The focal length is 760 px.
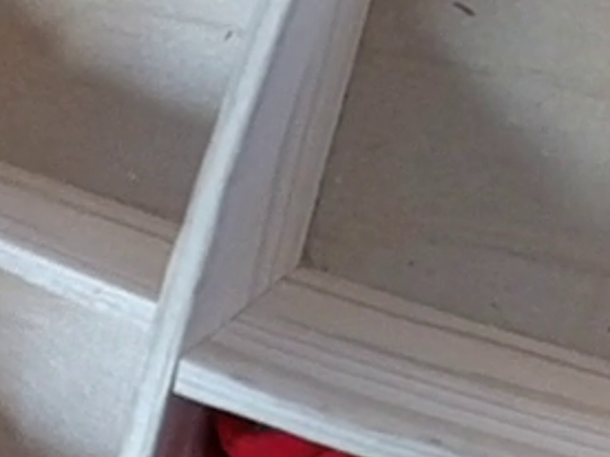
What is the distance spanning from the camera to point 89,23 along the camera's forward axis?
0.423 ft

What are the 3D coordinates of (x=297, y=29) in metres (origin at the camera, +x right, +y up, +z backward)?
(-0.001, 0.019, -0.073)

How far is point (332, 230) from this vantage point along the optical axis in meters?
0.123

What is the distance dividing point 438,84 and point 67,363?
8.6cm

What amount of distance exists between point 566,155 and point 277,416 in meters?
0.064

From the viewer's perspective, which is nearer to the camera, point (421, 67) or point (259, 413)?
point (259, 413)

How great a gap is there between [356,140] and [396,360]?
41mm

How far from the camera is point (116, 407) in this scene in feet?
0.455

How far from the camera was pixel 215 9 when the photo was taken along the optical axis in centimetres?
12.2

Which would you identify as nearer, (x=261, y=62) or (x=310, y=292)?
(x=261, y=62)

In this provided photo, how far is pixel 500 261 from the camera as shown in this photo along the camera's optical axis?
116 mm

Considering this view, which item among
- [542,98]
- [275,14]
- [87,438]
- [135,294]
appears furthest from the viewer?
[87,438]

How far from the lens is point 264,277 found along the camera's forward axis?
0.102 meters

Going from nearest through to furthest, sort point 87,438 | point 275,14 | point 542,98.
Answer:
1. point 275,14
2. point 542,98
3. point 87,438

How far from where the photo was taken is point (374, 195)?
0.120 metres

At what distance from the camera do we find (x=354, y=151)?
0.394 ft

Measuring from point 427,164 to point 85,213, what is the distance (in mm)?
56

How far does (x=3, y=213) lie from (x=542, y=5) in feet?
0.287

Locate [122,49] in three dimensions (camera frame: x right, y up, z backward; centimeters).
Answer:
(-3.2, 3.1, -12.8)

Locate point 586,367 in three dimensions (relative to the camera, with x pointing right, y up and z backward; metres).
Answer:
(0.043, -0.022, -0.109)

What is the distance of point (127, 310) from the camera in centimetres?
9.1

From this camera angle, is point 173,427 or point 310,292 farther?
point 310,292
